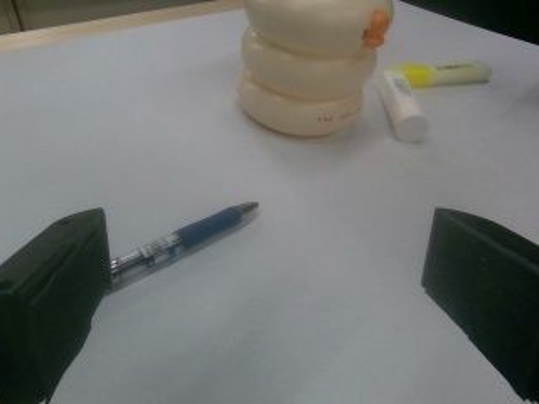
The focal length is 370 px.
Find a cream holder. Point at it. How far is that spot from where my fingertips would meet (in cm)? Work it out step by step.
Where the fingertips would meet: at (260, 226), depth ≈ 11.4 cm
Cream holder: at (304, 71), depth ≈ 24.5 cm
Ahead = object depth − fingertip depth = 24.5 − 11.4 = 13.1 cm
Right of the fingertips ≈ 4.1 cm
Down from the fingertips ≈ -9.5 cm
Straight-line distance = √(ahead² + right² + down²) = √(13.1² + 4.1² + (-9.5)²) = 16.7 cm
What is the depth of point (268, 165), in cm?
26.0
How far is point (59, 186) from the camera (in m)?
0.231
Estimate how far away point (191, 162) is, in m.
0.257
